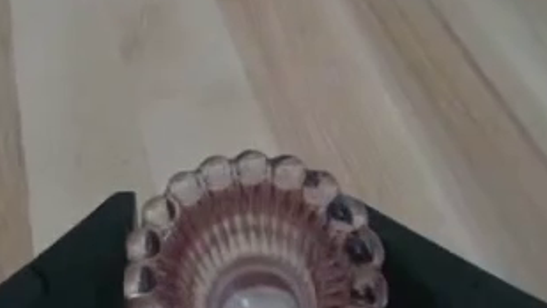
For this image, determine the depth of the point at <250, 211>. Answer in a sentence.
As far as I can tell, the point at <250, 211> is 8.5 cm from the camera.
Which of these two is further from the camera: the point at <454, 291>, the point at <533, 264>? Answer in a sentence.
Out of the point at <454, 291> and the point at <533, 264>, the one further from the camera is the point at <533, 264>.
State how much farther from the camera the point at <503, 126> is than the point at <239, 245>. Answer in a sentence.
How much farther the point at <503, 126> is than the point at <239, 245> from the camera: 11.4 cm.
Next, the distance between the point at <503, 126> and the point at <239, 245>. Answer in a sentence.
The point at <503, 126> and the point at <239, 245> are 13.9 cm apart.
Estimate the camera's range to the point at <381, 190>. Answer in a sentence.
The point at <381, 190> is at a depth of 18.8 cm.
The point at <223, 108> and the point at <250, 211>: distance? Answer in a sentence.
The distance of the point at <223, 108> from the point at <250, 211> is about 12.4 cm.
